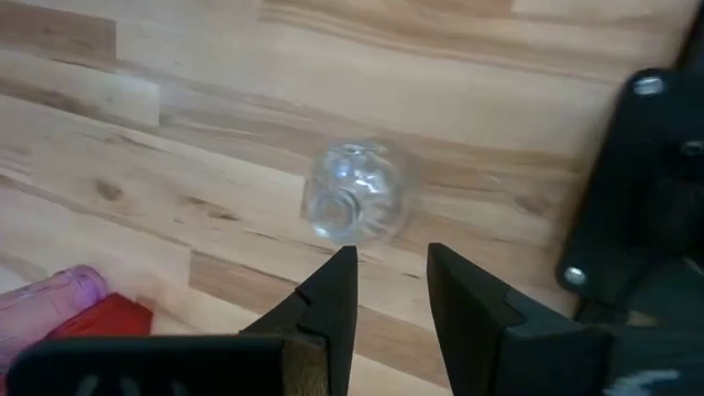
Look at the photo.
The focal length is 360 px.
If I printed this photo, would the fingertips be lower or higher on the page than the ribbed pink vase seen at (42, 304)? higher
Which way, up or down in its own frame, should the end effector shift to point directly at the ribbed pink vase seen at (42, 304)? down
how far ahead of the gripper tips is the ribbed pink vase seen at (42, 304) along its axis 17.2 cm
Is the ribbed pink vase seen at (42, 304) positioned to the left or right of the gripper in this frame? left
